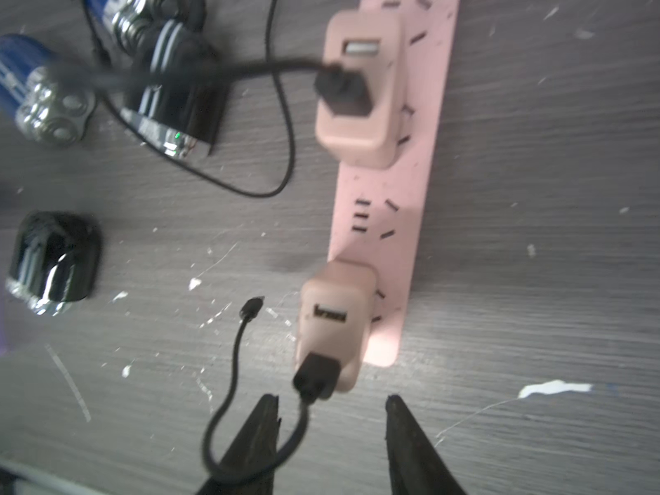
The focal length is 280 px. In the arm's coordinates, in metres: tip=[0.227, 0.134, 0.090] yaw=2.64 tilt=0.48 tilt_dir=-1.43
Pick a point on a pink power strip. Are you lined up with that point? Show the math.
Pink power strip: at (380, 198)
Spot straight below the gripper: (354, 382)
Gap right in the image ~ 0.004 m
Gap up in the image ~ 0.070 m
Image right, in the arm's axes = (cos(yaw), sin(yaw)) = (cos(2.64), sin(2.64)) = (-0.877, 0.481)
Image up, in the arm's axes = (-sin(yaw), cos(yaw)) = (-0.481, -0.877)
Move = gap right * image right + gap up * image up = 0.004 * (-0.877, 0.481) + 0.070 * (-0.481, -0.877) = (-0.037, -0.059) m
Target = tip + move = (0.227, 0.134) + (-0.037, -0.059) = (0.190, 0.075) m
Length of the move = sqrt((-0.037)**2 + (-0.059)**2) = 0.070 m
Lined up (within 0.02 m)? 0.070 >= 0.02, so no
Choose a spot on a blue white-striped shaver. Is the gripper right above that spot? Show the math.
Blue white-striped shaver: at (50, 112)
Spot straight below the gripper: (354, 382)
Gap right in the image ~ -0.223 m
Gap up in the image ~ 0.128 m
Image right, in the arm's axes = (cos(yaw), sin(yaw)) = (cos(2.64), sin(2.64)) = (-0.877, 0.481)
Image up, in the arm's axes = (-sin(yaw), cos(yaw)) = (-0.481, -0.877)
Move = gap right * image right + gap up * image up = -0.223 * (-0.877, 0.481) + 0.128 * (-0.481, -0.877) = (0.134, -0.220) m
Target = tip + move = (0.227, 0.134) + (0.134, -0.220) = (0.361, -0.086) m
Length of the move = sqrt(0.134**2 + (-0.220)**2) = 0.258 m
Lined up (within 0.02 m)? 0.258 >= 0.02, so no
